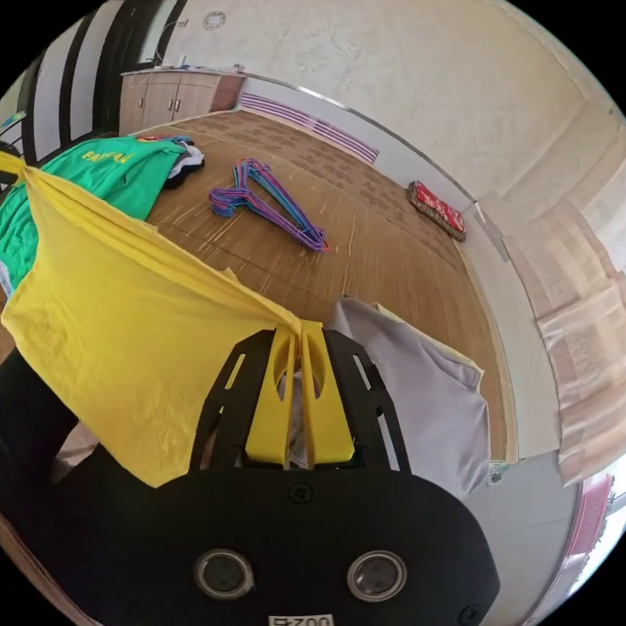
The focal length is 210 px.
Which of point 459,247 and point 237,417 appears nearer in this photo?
point 237,417

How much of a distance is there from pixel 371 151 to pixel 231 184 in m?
1.402

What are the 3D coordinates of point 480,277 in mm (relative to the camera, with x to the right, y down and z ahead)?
(1119, -250, 1192)

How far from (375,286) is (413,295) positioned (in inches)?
7.02

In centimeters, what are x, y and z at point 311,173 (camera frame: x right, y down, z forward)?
(0.1, -64.5, 88.4)

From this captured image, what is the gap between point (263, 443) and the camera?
0.058 meters

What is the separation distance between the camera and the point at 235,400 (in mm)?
70

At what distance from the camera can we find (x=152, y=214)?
39.5 centimetres

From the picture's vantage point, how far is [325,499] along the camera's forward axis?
1.59 inches

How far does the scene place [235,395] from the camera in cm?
7.1

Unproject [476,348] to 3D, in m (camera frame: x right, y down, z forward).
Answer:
(0.667, 0.131, 0.727)

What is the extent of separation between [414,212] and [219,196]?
1.285 metres

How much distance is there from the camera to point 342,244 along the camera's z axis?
2.149ft

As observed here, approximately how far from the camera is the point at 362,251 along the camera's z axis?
682 mm

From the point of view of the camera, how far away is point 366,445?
2.31 inches

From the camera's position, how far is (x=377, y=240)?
778 millimetres

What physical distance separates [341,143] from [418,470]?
76.25 inches

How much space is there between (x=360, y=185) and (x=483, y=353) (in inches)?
41.23

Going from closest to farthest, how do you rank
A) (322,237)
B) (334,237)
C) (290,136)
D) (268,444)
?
(268,444) < (322,237) < (334,237) < (290,136)

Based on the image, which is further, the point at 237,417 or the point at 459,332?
the point at 459,332

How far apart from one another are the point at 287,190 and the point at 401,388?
0.727m

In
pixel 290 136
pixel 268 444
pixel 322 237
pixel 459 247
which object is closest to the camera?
pixel 268 444

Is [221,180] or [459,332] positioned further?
[459,332]
